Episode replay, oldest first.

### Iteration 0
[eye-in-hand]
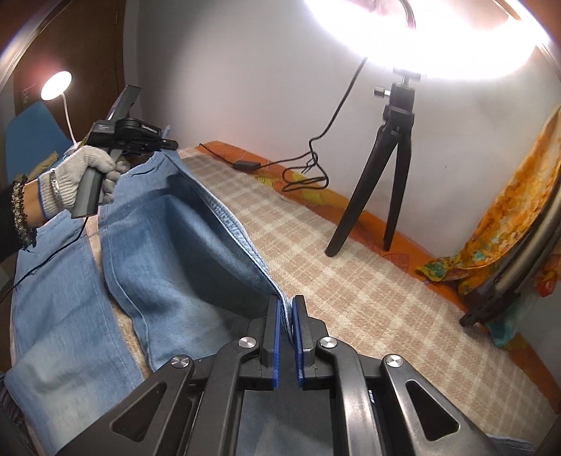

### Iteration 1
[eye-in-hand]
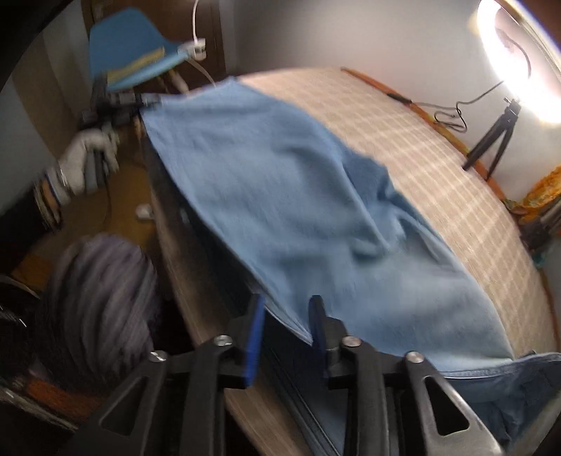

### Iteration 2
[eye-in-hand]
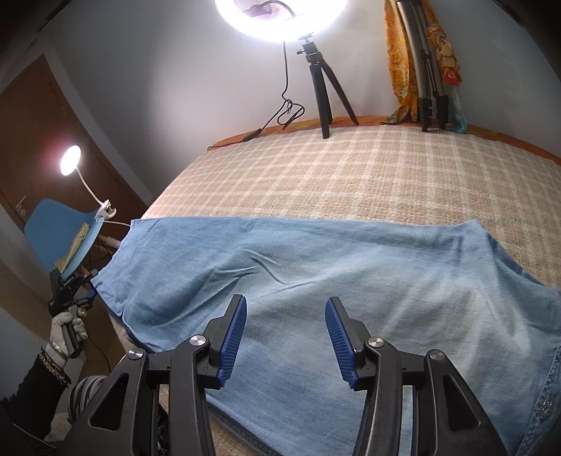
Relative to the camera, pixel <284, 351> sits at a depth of 17.0 centimetres.
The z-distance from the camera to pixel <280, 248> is 26.2 centimetres.
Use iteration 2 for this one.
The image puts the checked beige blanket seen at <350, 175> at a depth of 29.1 centimetres.
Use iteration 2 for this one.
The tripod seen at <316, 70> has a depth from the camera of 30.5 centimetres.
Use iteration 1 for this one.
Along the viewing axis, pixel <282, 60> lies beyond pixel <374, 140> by 50.8 centimetres.
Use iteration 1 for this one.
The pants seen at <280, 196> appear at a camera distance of 21.0 centimetres.
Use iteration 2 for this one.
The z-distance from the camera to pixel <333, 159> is 33.3 centimetres.
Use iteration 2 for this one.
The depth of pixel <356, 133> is 36.5 centimetres.
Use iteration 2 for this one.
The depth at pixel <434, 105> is 26.7 centimetres.
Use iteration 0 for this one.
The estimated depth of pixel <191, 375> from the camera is 6.1 centimetres.
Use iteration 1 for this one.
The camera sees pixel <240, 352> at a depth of 6.9 centimetres.
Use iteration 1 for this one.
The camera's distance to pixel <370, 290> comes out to 16.7 centimetres.
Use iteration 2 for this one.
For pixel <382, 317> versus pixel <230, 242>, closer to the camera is pixel <382, 317>.
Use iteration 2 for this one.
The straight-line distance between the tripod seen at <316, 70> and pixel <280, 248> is 32.9 centimetres.
